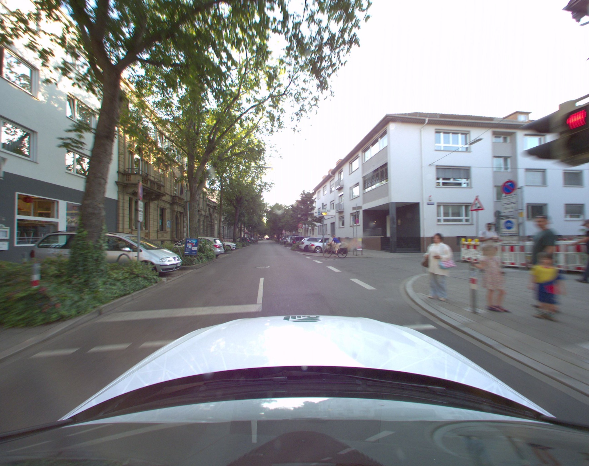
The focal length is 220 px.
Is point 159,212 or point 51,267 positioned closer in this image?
point 51,267

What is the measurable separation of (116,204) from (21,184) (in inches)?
230

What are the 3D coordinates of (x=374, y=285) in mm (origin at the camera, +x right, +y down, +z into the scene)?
(2310, 1608, 6731)

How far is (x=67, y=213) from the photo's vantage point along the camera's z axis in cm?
1120

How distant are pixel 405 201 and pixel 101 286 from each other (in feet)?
60.9

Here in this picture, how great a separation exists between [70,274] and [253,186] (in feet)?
49.4

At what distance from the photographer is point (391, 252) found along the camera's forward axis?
17.7m

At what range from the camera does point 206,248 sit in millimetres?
13456

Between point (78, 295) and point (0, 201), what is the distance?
8066mm

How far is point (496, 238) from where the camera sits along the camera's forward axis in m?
8.07

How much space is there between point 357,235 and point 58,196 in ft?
74.6

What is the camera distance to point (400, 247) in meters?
19.5

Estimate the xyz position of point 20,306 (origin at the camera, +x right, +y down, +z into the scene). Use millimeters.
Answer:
(-4964, 1310, 3927)

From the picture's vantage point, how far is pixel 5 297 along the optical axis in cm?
402

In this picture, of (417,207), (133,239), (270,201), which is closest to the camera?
(133,239)

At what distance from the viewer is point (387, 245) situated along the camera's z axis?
19650 millimetres

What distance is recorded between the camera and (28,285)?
473 centimetres

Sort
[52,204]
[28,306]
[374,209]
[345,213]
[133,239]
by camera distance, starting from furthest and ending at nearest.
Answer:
1. [345,213]
2. [374,209]
3. [52,204]
4. [133,239]
5. [28,306]

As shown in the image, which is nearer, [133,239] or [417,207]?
[133,239]

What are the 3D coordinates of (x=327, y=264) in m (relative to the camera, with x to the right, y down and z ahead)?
(1.50, 1.69, 11.38)

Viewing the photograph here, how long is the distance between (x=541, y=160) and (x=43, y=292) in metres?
8.28

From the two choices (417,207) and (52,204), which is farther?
(417,207)

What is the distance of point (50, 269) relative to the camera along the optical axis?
549cm
